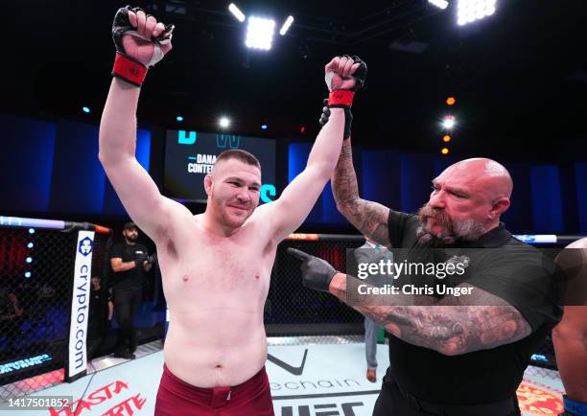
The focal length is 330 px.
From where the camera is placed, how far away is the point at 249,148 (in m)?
8.62

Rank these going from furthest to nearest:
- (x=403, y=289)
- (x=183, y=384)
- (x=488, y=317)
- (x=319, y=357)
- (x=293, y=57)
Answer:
1. (x=293, y=57)
2. (x=319, y=357)
3. (x=403, y=289)
4. (x=183, y=384)
5. (x=488, y=317)

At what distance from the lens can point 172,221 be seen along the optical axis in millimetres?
1562

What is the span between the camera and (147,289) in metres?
9.71

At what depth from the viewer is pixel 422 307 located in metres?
1.30

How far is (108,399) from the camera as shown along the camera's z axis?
332 centimetres

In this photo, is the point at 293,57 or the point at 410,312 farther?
the point at 293,57

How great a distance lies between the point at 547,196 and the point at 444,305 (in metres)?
11.6

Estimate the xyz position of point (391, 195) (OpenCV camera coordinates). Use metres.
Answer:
(2.95, -0.39, 9.88)

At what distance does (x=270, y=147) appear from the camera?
28.7 feet

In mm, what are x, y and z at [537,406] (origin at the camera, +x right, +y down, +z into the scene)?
(2457, 2003, 3311)

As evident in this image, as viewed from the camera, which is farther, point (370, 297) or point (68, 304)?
point (68, 304)

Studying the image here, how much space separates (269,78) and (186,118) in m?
2.51

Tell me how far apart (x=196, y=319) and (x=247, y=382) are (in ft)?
1.30

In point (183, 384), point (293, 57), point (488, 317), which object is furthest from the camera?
point (293, 57)

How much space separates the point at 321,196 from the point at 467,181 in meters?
7.98

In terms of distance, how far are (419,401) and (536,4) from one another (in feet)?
23.7

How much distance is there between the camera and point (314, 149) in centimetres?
185

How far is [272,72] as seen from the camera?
8.62 m

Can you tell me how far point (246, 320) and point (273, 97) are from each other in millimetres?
8719

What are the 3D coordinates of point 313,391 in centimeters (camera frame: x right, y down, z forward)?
(21, 199, 355)

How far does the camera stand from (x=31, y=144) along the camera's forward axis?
7883 millimetres

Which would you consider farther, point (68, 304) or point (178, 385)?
point (68, 304)
